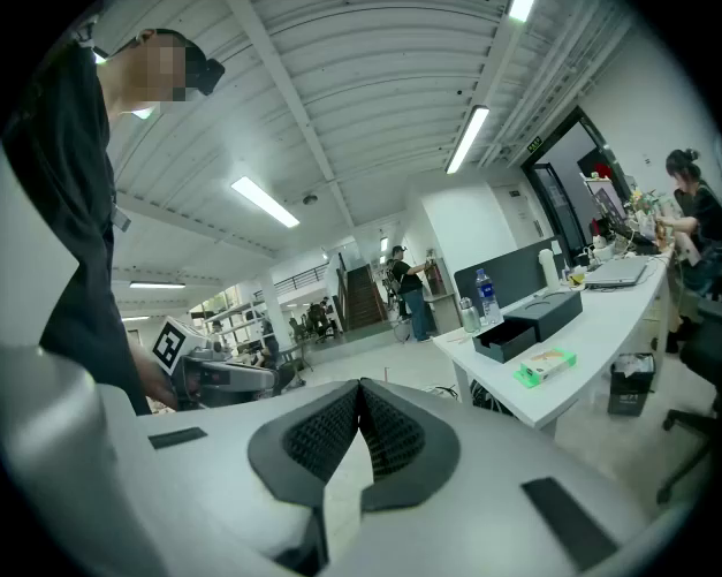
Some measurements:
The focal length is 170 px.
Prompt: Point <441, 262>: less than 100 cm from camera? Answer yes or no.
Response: no

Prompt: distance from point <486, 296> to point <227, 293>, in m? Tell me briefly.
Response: As the crow flies, point <486, 296> to point <227, 293> is 5.200 m.

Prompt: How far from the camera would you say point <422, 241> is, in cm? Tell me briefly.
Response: Point <422, 241> is at a depth of 320.2 cm.

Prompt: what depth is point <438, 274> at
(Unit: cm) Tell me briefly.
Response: The z-distance from the camera to point <438, 274> is 275.4 cm.

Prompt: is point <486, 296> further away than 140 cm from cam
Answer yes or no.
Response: no

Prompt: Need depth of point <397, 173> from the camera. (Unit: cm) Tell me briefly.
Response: The distance from the camera to point <397, 173> is 255.8 cm.

